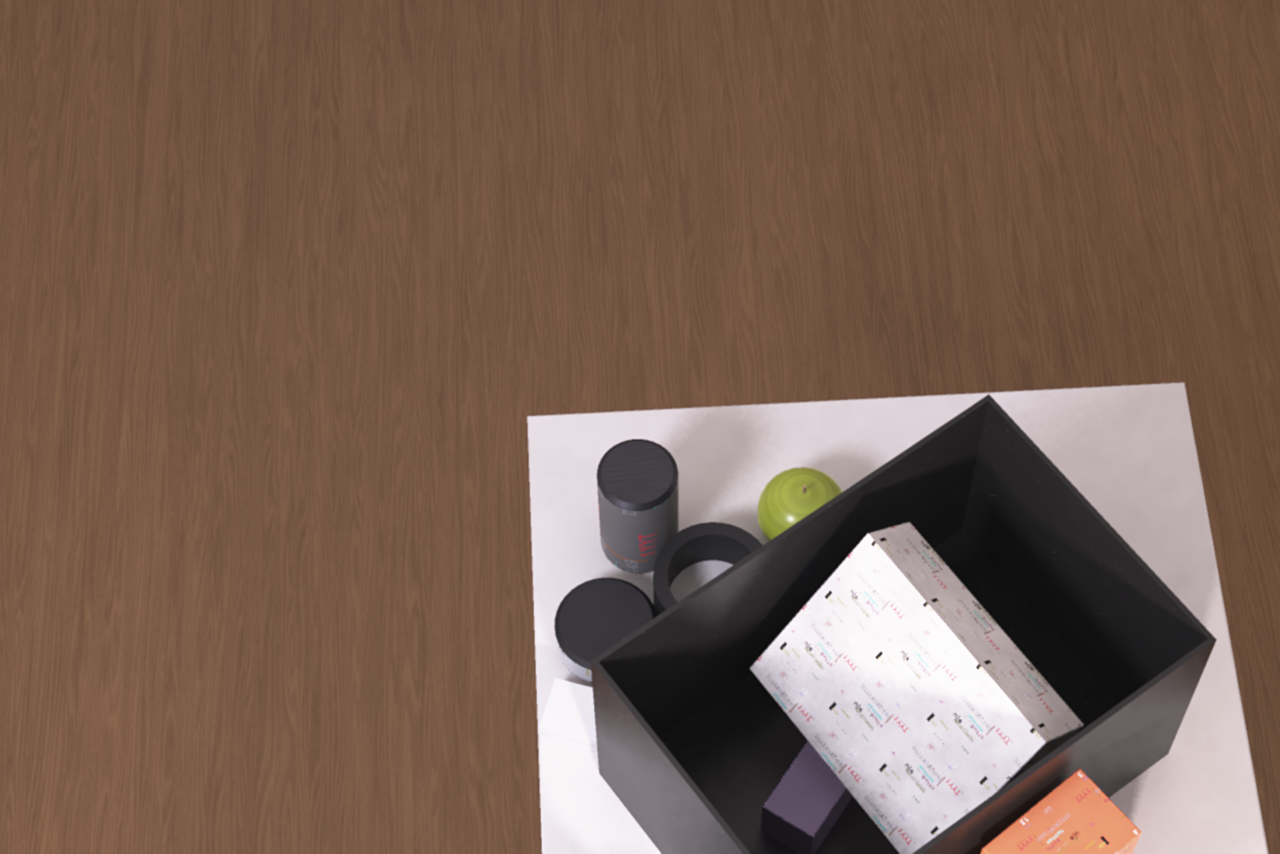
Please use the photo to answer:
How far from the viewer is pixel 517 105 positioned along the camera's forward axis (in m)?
3.309

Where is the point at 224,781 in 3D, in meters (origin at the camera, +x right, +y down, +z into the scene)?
(-0.458, 0.391, 2.863)

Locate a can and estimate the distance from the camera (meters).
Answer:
[637,503], 2.082 meters

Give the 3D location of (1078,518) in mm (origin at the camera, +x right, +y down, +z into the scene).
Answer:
(336, 70, 1988)

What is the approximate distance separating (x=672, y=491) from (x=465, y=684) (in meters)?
0.886

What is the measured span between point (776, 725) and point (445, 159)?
1.340m

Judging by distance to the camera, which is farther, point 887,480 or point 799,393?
point 799,393

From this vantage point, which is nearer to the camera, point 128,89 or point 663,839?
point 663,839

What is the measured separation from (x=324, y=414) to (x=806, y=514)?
1.084 meters

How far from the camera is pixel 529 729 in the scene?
2888 millimetres

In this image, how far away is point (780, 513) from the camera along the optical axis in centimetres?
214.4

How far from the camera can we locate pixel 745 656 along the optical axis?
2.098m

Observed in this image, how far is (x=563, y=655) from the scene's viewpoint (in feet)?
6.976

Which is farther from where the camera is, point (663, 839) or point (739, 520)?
point (739, 520)

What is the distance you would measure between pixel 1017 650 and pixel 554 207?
1.397m

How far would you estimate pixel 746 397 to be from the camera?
3093mm

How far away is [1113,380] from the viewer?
3097mm

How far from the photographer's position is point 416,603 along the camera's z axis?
296.6cm
